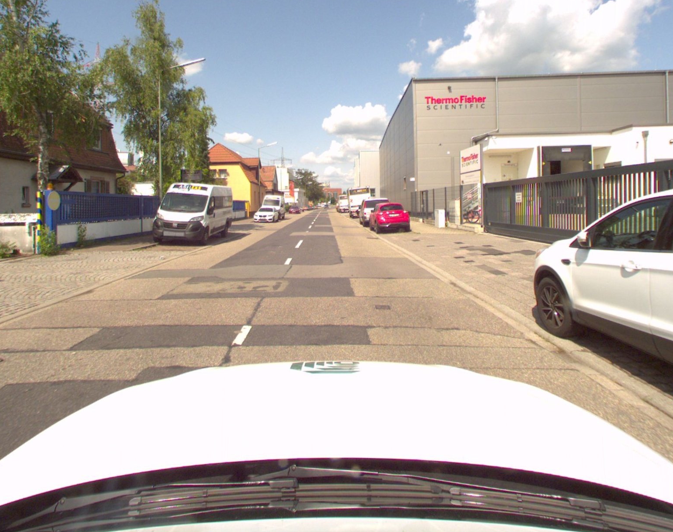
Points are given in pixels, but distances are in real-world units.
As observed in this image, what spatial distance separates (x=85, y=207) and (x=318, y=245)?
8.53 metres

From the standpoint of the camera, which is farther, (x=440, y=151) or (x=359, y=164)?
(x=359, y=164)

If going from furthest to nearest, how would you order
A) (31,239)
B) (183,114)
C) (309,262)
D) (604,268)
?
(183,114) > (31,239) > (309,262) > (604,268)

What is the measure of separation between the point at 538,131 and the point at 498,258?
80.7ft

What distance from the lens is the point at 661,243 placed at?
11.5 feet

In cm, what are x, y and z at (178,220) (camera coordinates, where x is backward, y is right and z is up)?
(-1579, -604, 173)

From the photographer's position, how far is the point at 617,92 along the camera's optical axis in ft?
98.5

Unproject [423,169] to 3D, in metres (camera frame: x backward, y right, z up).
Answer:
(-31.35, 6.51, 7.22)

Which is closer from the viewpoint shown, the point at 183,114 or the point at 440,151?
the point at 183,114

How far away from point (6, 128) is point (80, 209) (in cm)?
600

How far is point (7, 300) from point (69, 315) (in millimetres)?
1832

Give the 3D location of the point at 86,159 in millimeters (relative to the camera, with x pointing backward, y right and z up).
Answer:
(-21526, -13434, 5629)

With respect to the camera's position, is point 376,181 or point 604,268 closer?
point 604,268

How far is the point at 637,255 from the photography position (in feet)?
12.0

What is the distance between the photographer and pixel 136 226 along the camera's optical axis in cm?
1869

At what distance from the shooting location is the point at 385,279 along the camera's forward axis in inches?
340

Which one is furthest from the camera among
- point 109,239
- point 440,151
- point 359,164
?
point 359,164

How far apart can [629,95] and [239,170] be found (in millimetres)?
35860

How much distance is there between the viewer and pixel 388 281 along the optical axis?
833 centimetres

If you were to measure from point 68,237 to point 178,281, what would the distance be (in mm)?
7892

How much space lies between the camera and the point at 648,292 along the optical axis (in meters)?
3.57

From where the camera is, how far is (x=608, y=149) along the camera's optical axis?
92.9 ft

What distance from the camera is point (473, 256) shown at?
11370 mm
